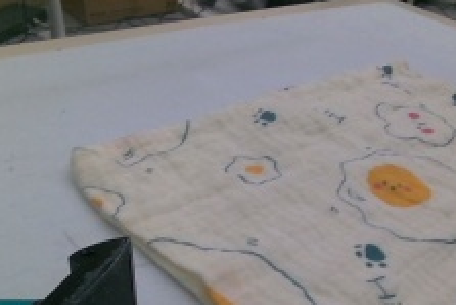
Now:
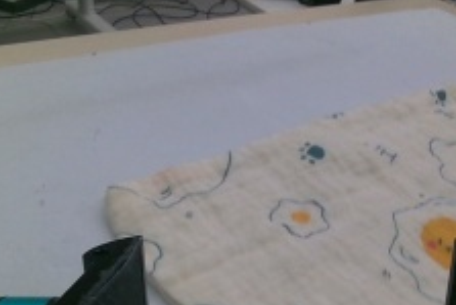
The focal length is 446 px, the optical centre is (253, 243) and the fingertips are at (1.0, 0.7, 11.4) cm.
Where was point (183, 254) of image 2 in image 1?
[144, 201]
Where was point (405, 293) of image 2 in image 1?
[352, 224]
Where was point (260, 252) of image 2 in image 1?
[217, 197]
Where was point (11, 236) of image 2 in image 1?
out of view
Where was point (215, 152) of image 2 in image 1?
[174, 121]
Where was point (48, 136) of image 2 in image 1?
[16, 115]
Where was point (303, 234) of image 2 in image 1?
[257, 182]
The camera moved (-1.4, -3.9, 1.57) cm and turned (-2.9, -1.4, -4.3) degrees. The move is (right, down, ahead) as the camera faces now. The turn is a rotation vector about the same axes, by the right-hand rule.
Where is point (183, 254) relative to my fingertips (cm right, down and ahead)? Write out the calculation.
In image 1: (144, 201)
Lens distortion: small
Without the rotation = (144, 201) rotated by (2.9, 1.4, 4.3) degrees = (159, 171)
Parallax in y = 171 - 254 = -83 px
Pixels from centre = 171 - 243 = -72 px
Depth = (focal length * move down - pixels from centre * move ahead) / parallax = (446 * (-3.9) - (-72) * 1.57) / (-83) = (-1739.4 - (-113.04)) / (-83) = -1626.36 / (-83) = 19.6 cm
Right of the camera = (x - centre x) * depth / focal length = (183 - 253) * 19.6 / 446 = -3.1 cm
Down from the camera = (y - centre y) * depth / focal length = (254 - 243) * 19.6 / 446 = 0.5 cm
Offset = (right, down, depth) - fingertips = (-3.1, 0.5, 19.6) - (1.0, 0.7, 11.4) = (-4.1, -0.2, 8.2) cm
If I closed now, would that point be between the fingertips? no
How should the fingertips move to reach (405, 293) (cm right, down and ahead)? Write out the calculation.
In image 1: (352, 224)
Lens distortion: small
Without the rotation = (352, 224) rotated by (2.9, 1.4, 4.3) degrees = (366, 209)
Parallax in y = 209 - 293 = -84 px
Pixels from centre = 209 - 243 = -34 px
Depth = (focal length * move down - pixels from centre * move ahead) / parallax = (446 * (-3.9) - (-34) * 1.57) / (-84) = (-1739.4 - (-53.38)) / (-84) = -1686.02 / (-84) = 20.1 cm
Right of the camera = (x - centre x) * depth / focal length = (405 - 253) * 20.1 / 446 = 6.9 cm
Down from the camera = (y - centre y) * depth / focal length = (293 - 243) * 20.1 / 446 = 2.3 cm
Offset = (right, down, depth) - fingertips = (6.9, 2.3, 20.1) - (1.0, 0.7, 11.4) = (5.9, 1.6, 8.7) cm
If I closed now, would that point be between the fingertips? no
